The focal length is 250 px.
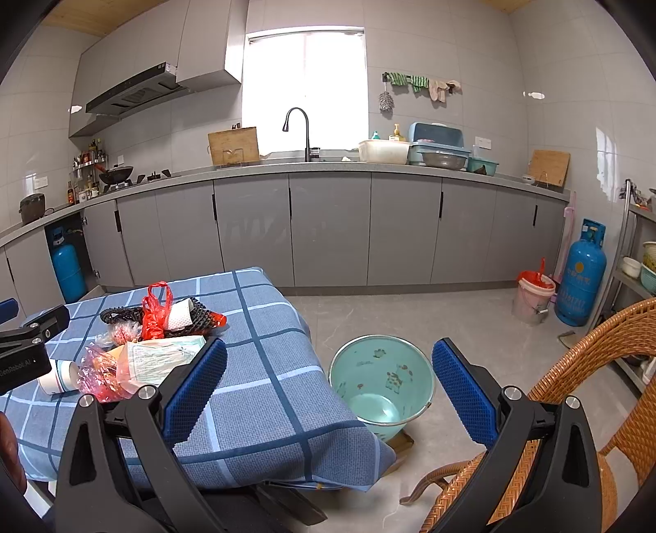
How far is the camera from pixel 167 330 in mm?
365

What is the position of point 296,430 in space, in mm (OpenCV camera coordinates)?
(-38, 191, 256)

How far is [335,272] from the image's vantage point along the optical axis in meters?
1.445

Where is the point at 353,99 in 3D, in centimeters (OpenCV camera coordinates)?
(17.8, -123.5, 154.1)

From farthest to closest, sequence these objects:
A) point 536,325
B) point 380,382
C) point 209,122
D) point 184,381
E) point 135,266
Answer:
point 209,122, point 135,266, point 536,325, point 380,382, point 184,381

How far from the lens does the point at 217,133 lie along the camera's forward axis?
141.2 centimetres

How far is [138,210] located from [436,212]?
5.956ft

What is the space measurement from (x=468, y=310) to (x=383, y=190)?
2.824 ft

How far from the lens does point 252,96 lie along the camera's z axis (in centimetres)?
150.3

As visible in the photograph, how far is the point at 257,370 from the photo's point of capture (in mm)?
350

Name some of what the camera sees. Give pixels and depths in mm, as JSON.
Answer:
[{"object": "green bucket", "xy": [381, 385], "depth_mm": 607}]

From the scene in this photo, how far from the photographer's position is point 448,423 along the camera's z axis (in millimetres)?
688

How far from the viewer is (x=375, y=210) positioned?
1.300 metres

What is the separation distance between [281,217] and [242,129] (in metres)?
0.733

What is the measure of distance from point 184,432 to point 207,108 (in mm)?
2116

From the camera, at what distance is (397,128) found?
143.7 cm

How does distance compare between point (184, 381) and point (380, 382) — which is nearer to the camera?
point (184, 381)
